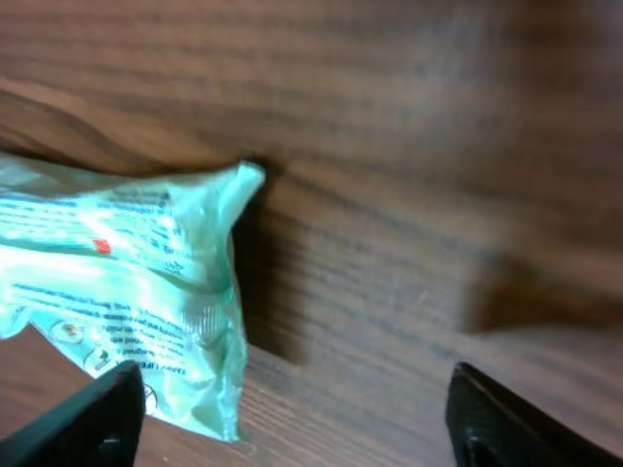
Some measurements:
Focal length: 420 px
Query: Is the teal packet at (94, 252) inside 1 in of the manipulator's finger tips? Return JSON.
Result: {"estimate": false}
